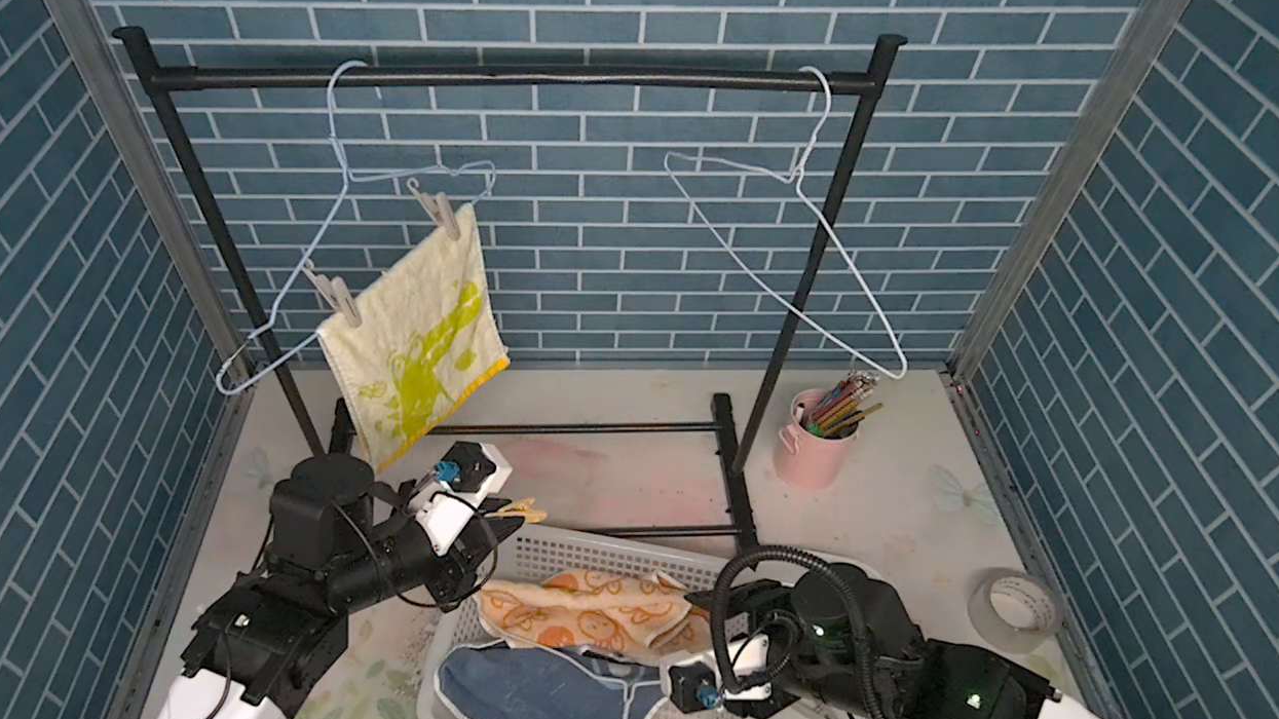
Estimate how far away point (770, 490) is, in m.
1.10
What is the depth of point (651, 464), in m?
1.12
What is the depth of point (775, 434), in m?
1.06
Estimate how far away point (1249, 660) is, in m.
0.75
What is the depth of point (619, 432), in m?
1.12
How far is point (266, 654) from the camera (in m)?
0.49
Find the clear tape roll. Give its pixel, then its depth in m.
(1019, 612), 0.965 m
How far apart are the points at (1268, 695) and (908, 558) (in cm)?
37.3
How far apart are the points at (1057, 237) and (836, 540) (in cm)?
52.1
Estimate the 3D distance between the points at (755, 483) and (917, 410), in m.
0.32
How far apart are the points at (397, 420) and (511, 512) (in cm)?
26.1
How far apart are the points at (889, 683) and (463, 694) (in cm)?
45.7
